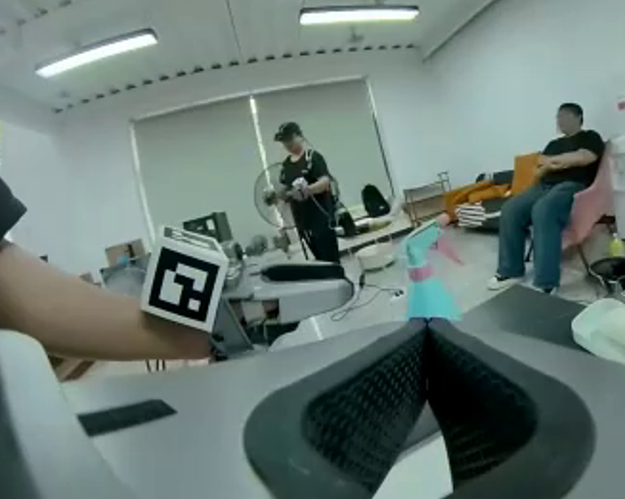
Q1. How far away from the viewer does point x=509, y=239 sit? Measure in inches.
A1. 64.9 inches

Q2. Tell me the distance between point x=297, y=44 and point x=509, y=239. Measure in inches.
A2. 138.0 inches

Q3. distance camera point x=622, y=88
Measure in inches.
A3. 40.5 inches

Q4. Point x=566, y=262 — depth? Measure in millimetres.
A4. 1599 millimetres

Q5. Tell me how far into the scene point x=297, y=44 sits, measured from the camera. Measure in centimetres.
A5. 330.1 centimetres

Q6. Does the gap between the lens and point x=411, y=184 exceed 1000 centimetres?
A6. no

